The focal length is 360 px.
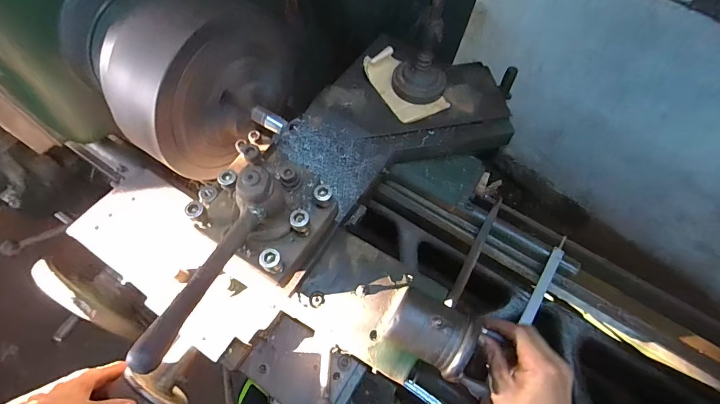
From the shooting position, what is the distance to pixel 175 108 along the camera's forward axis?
419 millimetres

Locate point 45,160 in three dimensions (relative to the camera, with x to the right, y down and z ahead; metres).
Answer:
(-0.629, -0.082, 0.730)

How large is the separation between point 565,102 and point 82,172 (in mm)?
1471

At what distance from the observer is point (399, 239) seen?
0.649 meters

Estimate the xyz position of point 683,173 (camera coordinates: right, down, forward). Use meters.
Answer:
(1.055, -0.093, 1.189)

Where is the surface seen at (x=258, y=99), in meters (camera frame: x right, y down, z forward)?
(-0.135, -0.137, 0.486)

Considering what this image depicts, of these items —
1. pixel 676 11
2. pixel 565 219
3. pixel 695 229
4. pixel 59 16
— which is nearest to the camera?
pixel 59 16

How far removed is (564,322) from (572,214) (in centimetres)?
107.0

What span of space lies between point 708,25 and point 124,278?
1.356 metres

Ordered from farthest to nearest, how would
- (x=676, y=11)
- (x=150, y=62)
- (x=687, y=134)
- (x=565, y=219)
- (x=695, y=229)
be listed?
(x=565, y=219) > (x=695, y=229) > (x=687, y=134) > (x=676, y=11) > (x=150, y=62)

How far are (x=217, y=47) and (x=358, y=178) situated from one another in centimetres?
25.4

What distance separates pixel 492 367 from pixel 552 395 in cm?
6.0

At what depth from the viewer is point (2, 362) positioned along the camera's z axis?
131.7cm

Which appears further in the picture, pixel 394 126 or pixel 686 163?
pixel 686 163

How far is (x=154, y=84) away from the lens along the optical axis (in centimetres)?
39.3

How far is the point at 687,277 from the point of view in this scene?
4.333 ft

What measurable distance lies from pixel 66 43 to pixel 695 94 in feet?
4.615

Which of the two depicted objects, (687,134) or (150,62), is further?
(687,134)

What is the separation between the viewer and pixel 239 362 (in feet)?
1.544

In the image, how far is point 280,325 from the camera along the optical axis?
1.609ft

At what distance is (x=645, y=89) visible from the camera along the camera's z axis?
43.17 inches

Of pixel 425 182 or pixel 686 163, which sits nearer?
pixel 425 182

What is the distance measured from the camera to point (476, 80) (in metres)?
0.627
